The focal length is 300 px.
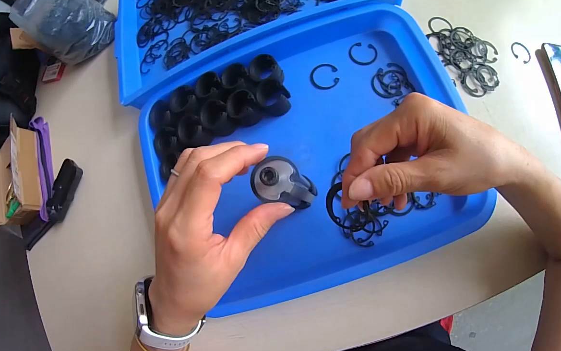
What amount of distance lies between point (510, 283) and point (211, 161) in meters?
0.363

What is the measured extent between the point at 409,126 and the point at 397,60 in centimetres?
21.8

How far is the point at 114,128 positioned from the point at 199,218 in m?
0.349

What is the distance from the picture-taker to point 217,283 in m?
0.188

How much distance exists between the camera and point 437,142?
160 mm

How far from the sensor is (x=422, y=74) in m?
0.314

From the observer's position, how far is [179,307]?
187 millimetres

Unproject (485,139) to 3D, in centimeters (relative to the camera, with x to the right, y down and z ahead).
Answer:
(12.6, -2.4, 14.9)

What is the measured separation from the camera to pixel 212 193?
166 mm

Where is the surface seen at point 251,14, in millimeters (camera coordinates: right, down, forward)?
(-44, -238, 385)

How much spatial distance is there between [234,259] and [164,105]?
25.3 centimetres

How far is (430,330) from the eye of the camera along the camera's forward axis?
38.0 centimetres

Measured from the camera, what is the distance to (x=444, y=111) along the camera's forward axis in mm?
157

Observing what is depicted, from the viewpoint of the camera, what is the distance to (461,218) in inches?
11.05

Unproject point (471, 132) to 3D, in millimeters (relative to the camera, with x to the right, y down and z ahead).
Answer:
(116, -28, 151)

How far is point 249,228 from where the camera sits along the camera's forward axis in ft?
0.650

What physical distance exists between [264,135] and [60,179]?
0.373m
